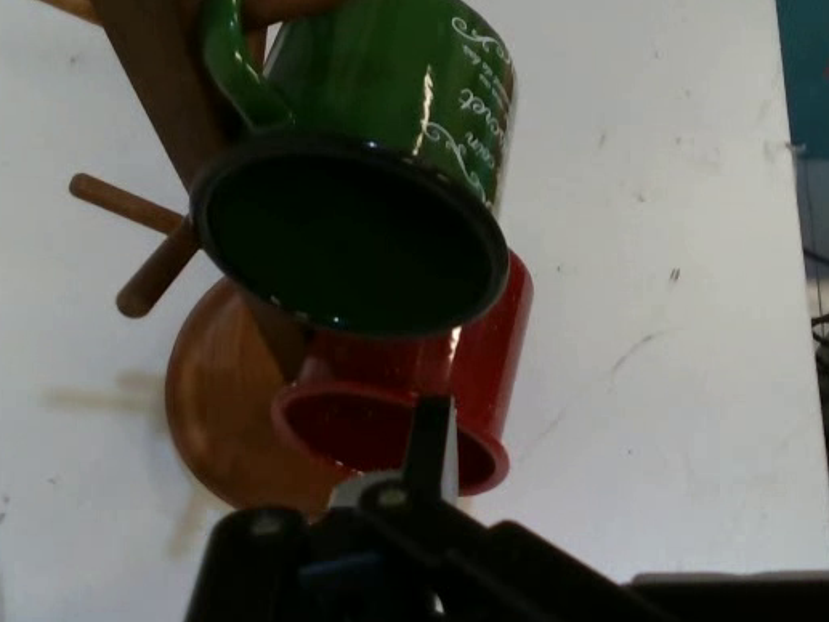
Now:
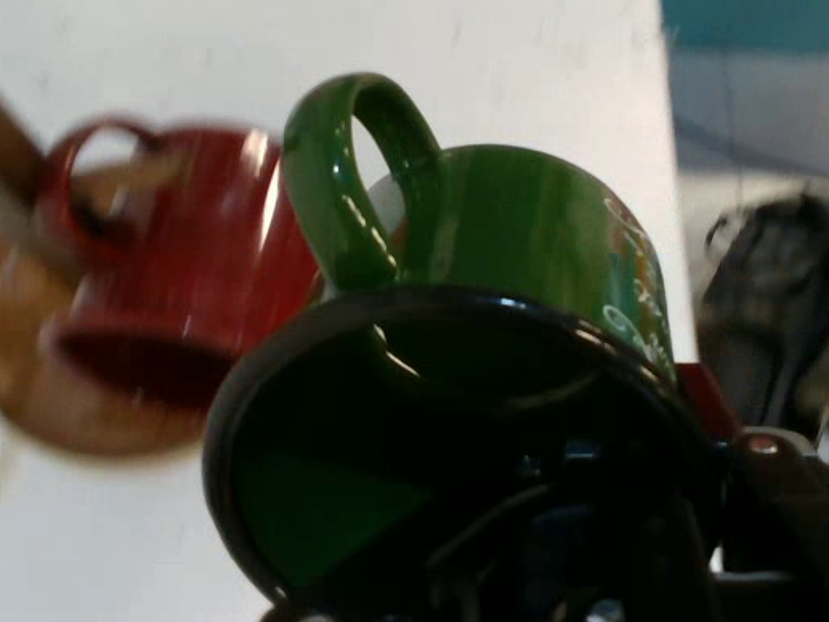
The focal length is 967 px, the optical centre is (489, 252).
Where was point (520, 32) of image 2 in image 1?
[660, 140]
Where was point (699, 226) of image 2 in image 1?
hidden
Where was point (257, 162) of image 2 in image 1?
hidden
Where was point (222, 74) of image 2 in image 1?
hidden
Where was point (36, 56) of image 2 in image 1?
hidden
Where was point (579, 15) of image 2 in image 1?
[715, 127]
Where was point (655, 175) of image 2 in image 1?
[787, 277]
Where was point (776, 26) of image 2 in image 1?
out of view
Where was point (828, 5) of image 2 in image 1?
out of view
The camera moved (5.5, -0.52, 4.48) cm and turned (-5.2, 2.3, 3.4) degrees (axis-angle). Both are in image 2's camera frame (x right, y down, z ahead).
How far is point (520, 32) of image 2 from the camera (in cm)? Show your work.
Same point in image 1: (660, 140)
Lens distortion: small
Corrected for the turn = (660, 140) rotated by (5.2, -2.3, -3.4) degrees = (613, 42)
Parallax in x = 613 - 520 = 93 px
Pixels from centre = 613 - 489 = 124 px
Depth = (focal length * move right - pixels from centre * move ahead) / parallax = (967 * 5.5 - 124 * 4.48) / 93 = (5318.5 - 555.52) / 93 = 4762.98 / 93 = 51.2 cm
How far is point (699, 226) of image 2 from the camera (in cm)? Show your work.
Same point in image 1: hidden, so can't triangulate
Depth by eye: about 112.8 cm
